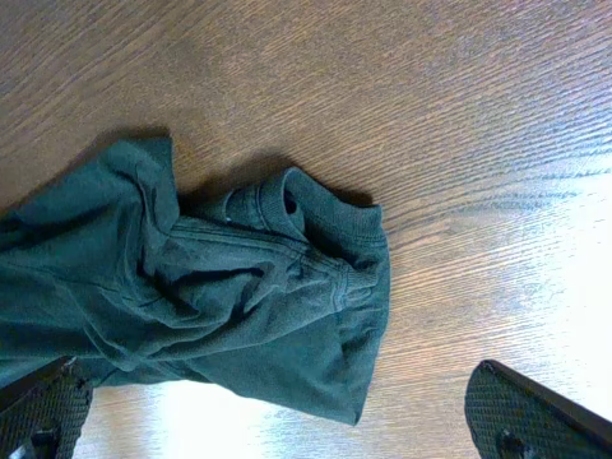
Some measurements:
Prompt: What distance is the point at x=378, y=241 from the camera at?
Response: 249mm

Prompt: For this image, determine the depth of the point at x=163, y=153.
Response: 257mm

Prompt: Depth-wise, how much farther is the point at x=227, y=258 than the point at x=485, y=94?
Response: 43mm

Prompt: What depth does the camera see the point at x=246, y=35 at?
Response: 227mm

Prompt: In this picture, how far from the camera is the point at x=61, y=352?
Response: 323mm

